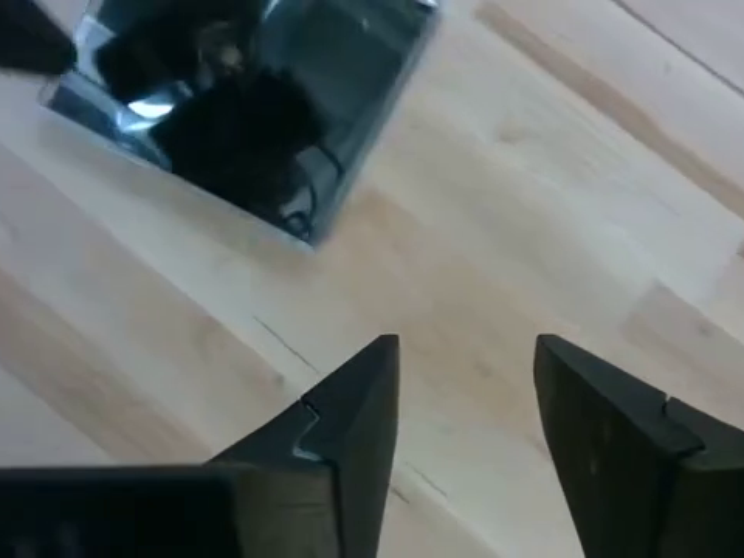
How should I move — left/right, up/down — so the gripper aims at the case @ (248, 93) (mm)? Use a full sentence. To point right at the case @ (248, 93), I need to shift 93 mm left and 52 mm up.
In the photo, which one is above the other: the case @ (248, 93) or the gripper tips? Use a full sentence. In the photo, the case @ (248, 93) is above the gripper tips.
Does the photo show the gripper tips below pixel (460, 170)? Yes.
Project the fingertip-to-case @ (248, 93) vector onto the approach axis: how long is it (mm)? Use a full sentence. Along the gripper's pointing direction, the case @ (248, 93) lies ahead of the fingertips by 145 mm.
